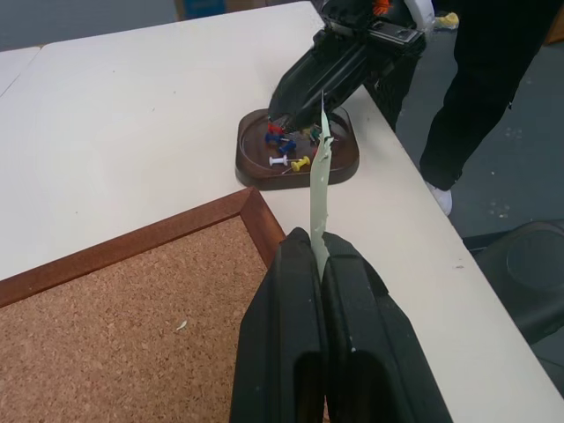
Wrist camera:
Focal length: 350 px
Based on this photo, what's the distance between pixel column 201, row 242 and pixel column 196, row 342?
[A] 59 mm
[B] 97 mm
[A] 59 mm
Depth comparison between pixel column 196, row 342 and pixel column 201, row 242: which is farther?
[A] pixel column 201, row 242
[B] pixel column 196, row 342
[A] pixel column 201, row 242
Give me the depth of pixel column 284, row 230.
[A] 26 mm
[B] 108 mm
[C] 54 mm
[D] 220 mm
[D] 220 mm
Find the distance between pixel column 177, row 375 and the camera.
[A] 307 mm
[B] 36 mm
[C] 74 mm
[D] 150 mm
[D] 150 mm
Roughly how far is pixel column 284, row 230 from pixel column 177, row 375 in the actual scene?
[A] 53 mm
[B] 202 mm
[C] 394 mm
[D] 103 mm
[D] 103 mm
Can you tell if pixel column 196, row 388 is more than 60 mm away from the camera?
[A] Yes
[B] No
[A] Yes
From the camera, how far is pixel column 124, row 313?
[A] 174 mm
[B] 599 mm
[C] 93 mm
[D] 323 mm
[A] 174 mm
